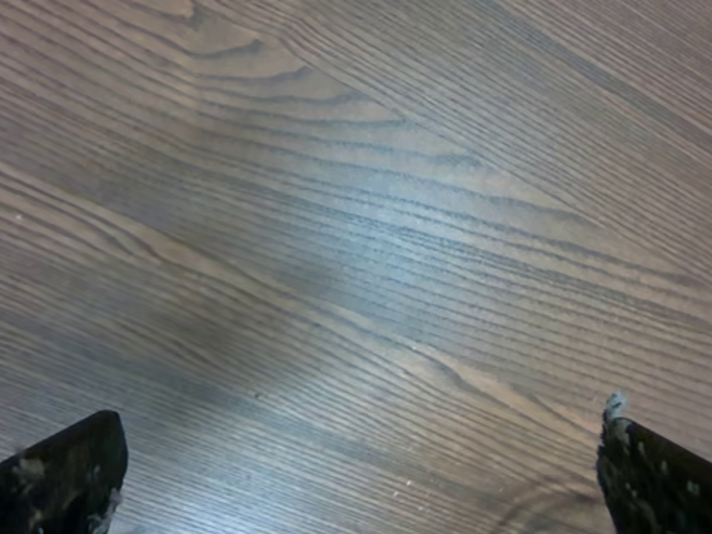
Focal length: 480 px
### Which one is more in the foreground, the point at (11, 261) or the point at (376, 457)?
The point at (11, 261).

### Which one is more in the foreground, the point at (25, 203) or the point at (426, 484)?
The point at (25, 203).

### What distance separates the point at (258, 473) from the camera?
About 289 millimeters.

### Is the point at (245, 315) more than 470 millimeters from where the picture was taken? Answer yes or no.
No.

